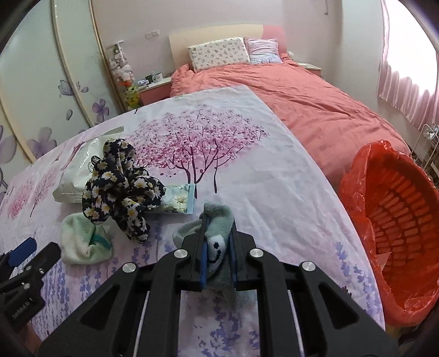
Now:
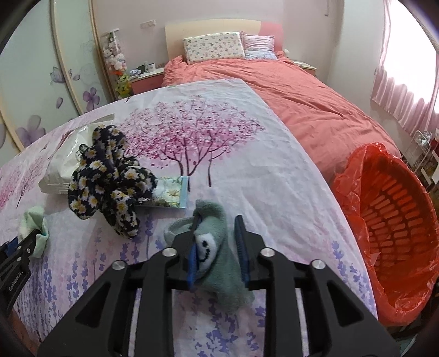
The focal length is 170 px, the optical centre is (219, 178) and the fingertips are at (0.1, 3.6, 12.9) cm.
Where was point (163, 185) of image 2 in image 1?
[172, 193]
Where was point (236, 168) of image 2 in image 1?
[241, 174]
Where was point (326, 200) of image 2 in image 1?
[329, 201]
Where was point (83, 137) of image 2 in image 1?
[95, 149]
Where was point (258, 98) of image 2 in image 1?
[262, 104]
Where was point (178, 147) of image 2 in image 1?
[185, 156]
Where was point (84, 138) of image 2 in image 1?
[95, 150]
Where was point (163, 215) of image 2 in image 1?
[171, 221]
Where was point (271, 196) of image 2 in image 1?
[274, 200]
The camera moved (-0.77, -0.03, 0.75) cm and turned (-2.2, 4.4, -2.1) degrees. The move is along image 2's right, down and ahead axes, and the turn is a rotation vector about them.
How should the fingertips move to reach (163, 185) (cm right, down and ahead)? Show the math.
Same point in image 1: (172, 193)
Lens distortion: small
Corrected for the turn = (172, 193) rotated by (2.2, -4.4, 2.1) degrees = (157, 185)
Shift in x = 157 − 163 = -6 px, too small to triangulate
Depth ≈ 14.8 cm
Right of the camera = (x − centre x) × depth / focal length = (163 − 219) × 14.8 / 170 = -4.9 cm
Down from the camera = (y − centre y) × depth / focal length = (185 − 178) × 14.8 / 170 = 0.6 cm
Offset = (right, down, depth) − fingertips = (-4.9, 0.6, 14.8) − (0.1, 3.6, 12.9) = (-5.0, -3.0, 1.9) cm
Between the fingers? no
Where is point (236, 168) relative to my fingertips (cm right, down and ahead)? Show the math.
Same point in image 1: (241, 174)
Lens distortion: small
Corrected for the turn = (241, 174) rotated by (2.2, -4.4, 2.1) degrees = (228, 168)
Shift in x = 228 − 236 = -8 px, too small to triangulate
Depth ≈ 16.7 cm
Right of the camera = (x − centre x) × depth / focal length = (236 − 219) × 16.7 / 170 = 1.7 cm
Down from the camera = (y − centre y) × depth / focal length = (168 − 178) × 16.7 / 170 = -1.0 cm
Offset = (right, down, depth) − fingertips = (1.7, -1.0, 16.7) − (0.1, 3.6, 12.9) = (1.6, -4.6, 3.8) cm
Between the fingers? no
